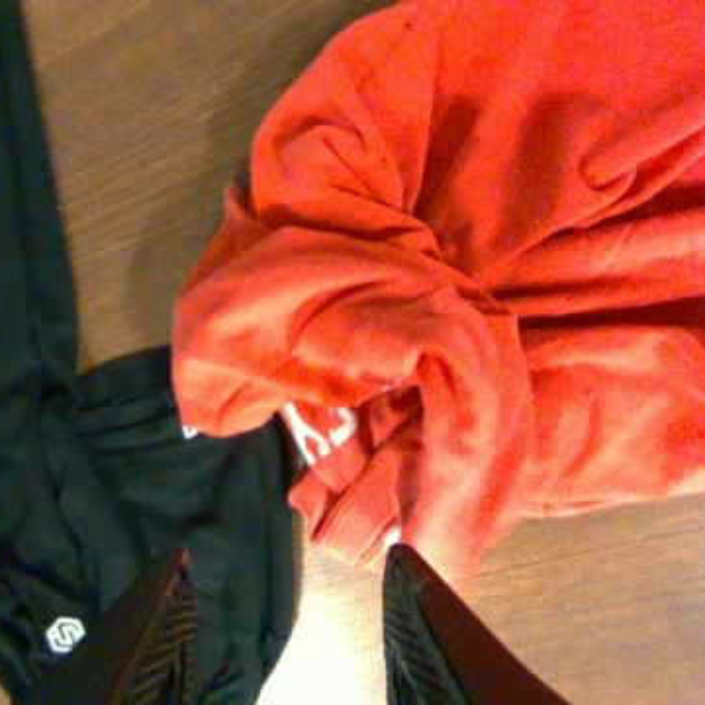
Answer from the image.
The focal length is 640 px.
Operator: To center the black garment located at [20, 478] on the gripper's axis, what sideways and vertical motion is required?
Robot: 161 mm left; 159 mm down
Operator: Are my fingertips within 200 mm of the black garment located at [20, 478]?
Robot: no
